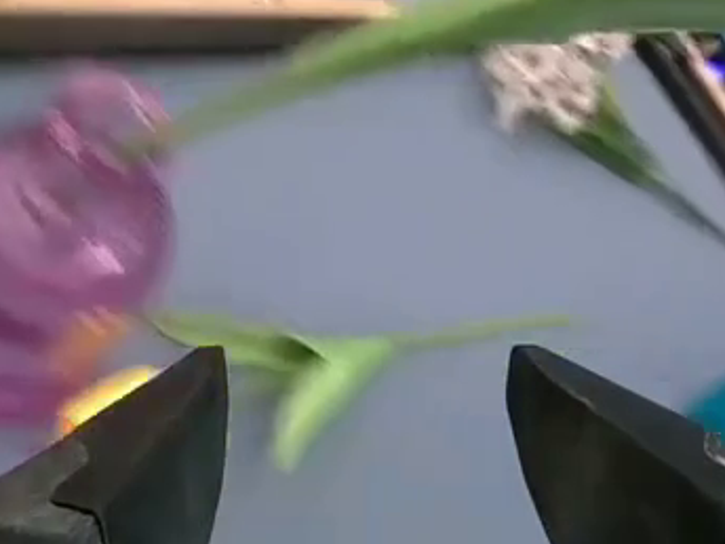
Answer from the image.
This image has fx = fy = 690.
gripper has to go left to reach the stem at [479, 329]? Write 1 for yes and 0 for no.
0

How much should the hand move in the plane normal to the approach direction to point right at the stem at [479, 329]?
8.6 centimeters to the right / 11.1 centimeters down

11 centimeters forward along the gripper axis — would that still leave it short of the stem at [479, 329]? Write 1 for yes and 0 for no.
1

